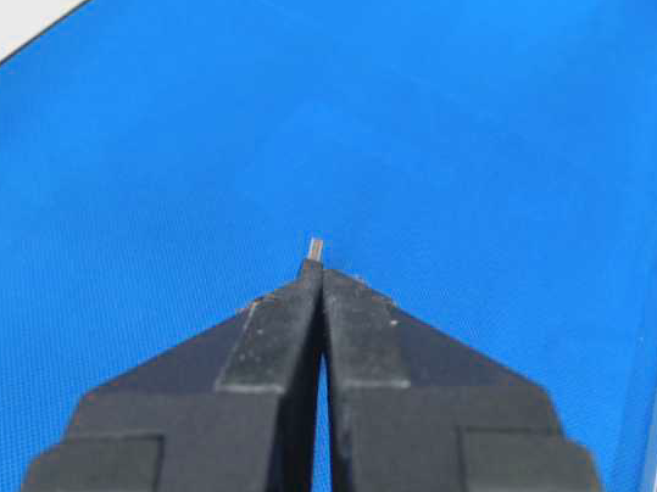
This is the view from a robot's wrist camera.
How far is point (650,129) located from point (496,29)?
[A] 95 millimetres [B] 184 millimetres
Answer:
[A] 95 millimetres
Need to know the nearer one: point (145,256) or point (262,356).
[A] point (262,356) [B] point (145,256)
Answer:
[A] point (262,356)
How far does the camera sit from point (613,121)?
[A] 783 millimetres [B] 197 millimetres [C] 99 millimetres [D] 393 millimetres
Answer:
[D] 393 millimetres
So how far away from us is point (49,373) in this picture?
[A] 238 millimetres [B] 99 millimetres [C] 153 millimetres
Answer:
[A] 238 millimetres
How far does point (51,415) lie from the point of view of this shot?
[A] 229 millimetres [B] 408 millimetres
Answer:
[A] 229 millimetres
Find the depth of point (496,29).
[A] 256 millimetres [B] 700 millimetres [C] 424 millimetres [D] 155 millimetres
Answer:
[C] 424 millimetres
Looking at this photo, what's the depth of point (650,129)?
[A] 820 millimetres [B] 395 millimetres
Answer:
[B] 395 millimetres
